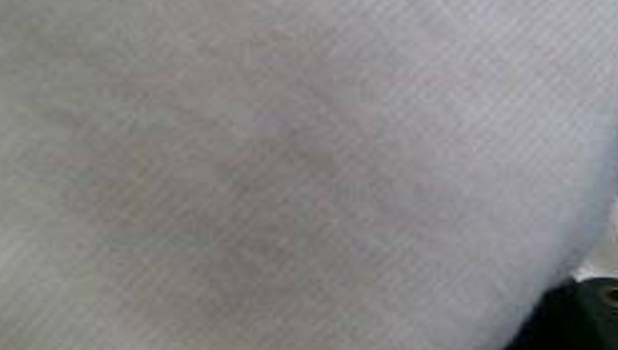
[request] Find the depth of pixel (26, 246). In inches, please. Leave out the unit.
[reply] 2.3
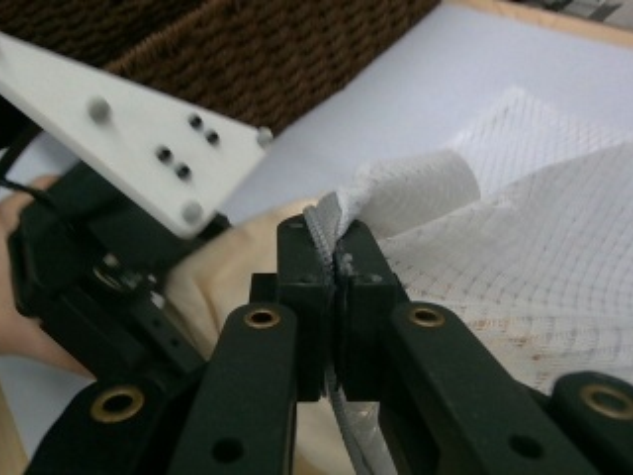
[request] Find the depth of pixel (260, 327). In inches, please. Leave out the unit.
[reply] 2.8
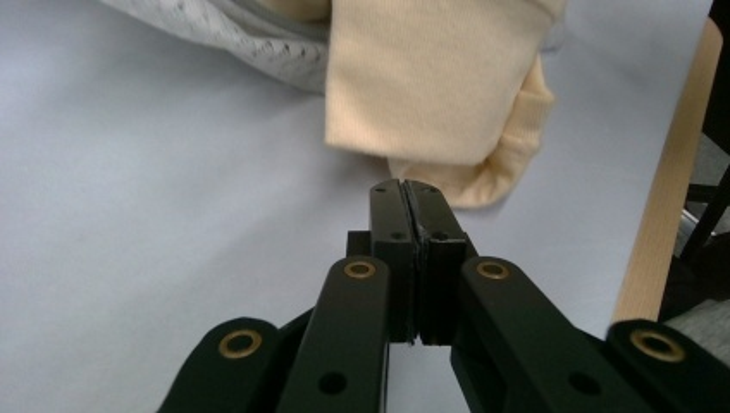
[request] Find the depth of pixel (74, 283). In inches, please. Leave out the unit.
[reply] 4.0
